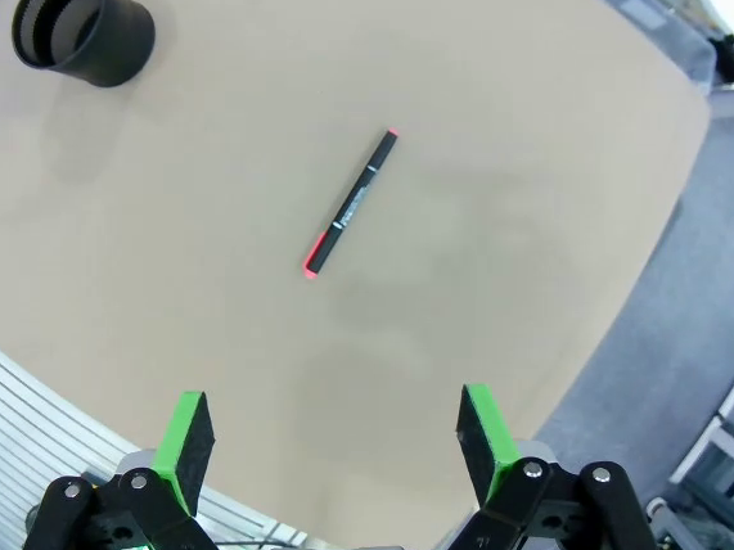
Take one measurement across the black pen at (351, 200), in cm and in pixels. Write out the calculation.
Physical span ≈ 13.5 cm
Opposite edges: (306, 275), (394, 130)
Span in the image = √((394 - 306)² + (275 - 130)²) = 170 px
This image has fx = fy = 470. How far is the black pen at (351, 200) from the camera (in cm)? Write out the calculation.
Distance = focal length × physical span / span in the image = 470 × 13.5 / 170 = 37.3 cm
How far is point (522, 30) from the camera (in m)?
0.34
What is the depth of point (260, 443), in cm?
41.8
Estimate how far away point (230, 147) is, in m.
0.37
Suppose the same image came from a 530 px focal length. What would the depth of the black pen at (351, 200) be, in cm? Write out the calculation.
Distance = focal length × physical span / span in the image = 530 × 13.5 / 170 = 42.1 cm
